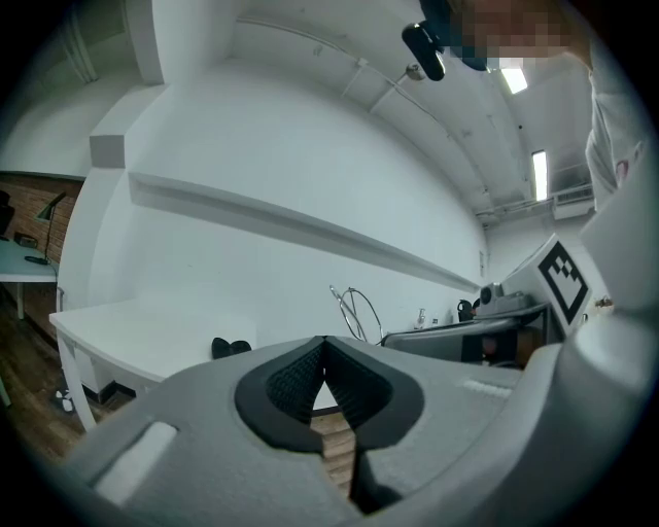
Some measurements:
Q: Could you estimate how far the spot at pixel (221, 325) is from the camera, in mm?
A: roughly 746 mm
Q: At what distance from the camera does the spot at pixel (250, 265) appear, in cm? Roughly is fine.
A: roughly 88 cm
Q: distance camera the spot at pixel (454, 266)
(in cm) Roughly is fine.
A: roughly 174 cm
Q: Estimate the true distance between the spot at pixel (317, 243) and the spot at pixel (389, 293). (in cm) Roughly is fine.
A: roughly 80 cm
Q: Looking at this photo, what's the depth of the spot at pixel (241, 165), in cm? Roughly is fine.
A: roughly 75 cm
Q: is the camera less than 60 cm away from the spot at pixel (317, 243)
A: no
